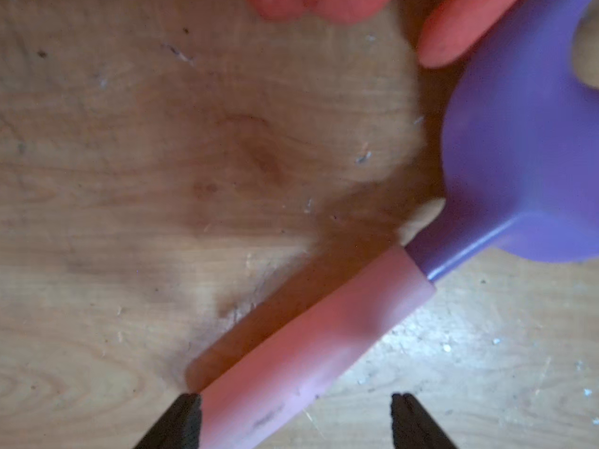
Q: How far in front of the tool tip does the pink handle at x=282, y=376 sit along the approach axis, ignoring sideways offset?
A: 0.6 centimetres.
